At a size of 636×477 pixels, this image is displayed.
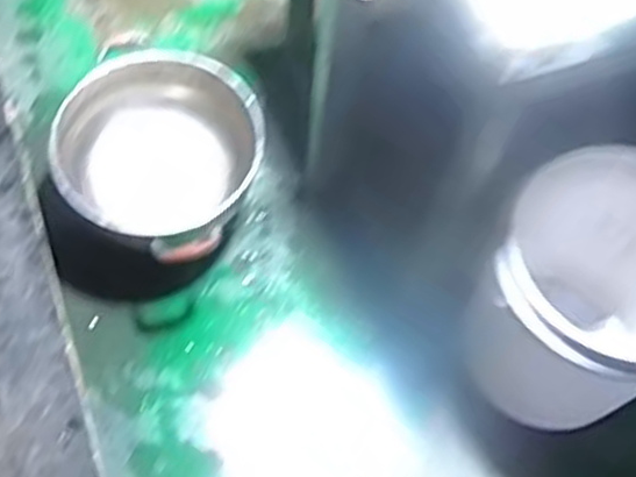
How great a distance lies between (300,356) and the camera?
1475 mm

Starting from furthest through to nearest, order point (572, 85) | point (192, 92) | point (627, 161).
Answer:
point (192, 92) → point (627, 161) → point (572, 85)

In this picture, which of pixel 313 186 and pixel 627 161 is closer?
pixel 627 161

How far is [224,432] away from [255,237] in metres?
0.34

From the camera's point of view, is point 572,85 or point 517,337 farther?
point 517,337

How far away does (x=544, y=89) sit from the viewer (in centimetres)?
99.7

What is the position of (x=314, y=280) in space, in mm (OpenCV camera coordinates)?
(-8, 70, 1526)

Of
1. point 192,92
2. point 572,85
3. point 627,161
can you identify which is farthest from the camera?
point 192,92

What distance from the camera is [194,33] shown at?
1736 mm

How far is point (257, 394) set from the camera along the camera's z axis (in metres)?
1.45

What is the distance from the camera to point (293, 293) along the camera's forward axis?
1523 millimetres

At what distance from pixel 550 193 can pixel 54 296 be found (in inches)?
30.11

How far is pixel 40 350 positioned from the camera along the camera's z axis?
130.8 cm

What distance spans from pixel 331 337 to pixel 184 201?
1.078ft

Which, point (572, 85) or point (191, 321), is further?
point (191, 321)

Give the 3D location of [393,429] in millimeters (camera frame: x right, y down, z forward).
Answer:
(112, 291, 1422)

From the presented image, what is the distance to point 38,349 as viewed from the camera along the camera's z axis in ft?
4.29

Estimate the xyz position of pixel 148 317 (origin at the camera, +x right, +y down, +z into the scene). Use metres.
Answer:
(-0.278, 0.129, 1.467)

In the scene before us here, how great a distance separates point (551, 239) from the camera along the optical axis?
57.39 inches

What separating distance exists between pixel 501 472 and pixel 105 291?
0.67 m

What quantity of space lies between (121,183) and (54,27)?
42.8cm

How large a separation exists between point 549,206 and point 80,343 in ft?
2.49

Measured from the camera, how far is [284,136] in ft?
5.43
